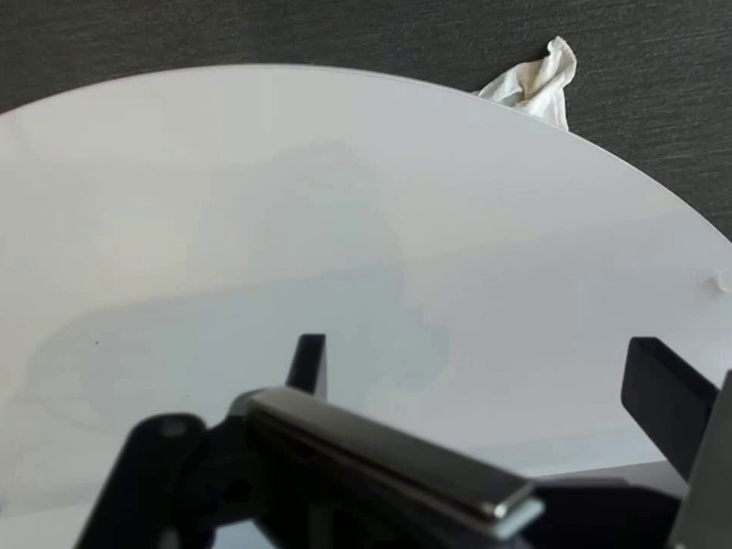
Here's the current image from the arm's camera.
The camera sees point (148, 87) at a depth of 35.2 centimeters.
From the camera's viewpoint, the farther of point (406, 364) and point (647, 524) is point (406, 364).
Point (76, 85) lies at a distance from point (406, 364) of about 101.7 centimeters.
The camera sees point (588, 231) at a depth of 38.2 centimeters.
Along the camera's viewing axis, point (553, 408) is 44.5 centimeters out.
Point (76, 85) has a depth from the camera of 111.8 centimeters.
Relative to the camera, point (293, 287) sits at a depth of 40.9 centimeters.
